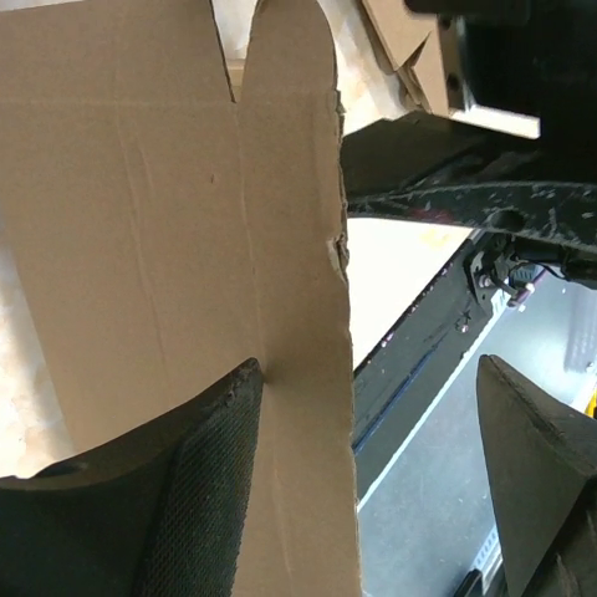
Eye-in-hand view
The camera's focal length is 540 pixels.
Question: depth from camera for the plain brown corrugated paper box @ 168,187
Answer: 0.153 m

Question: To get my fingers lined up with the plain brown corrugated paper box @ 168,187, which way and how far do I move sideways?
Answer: 0.059 m left

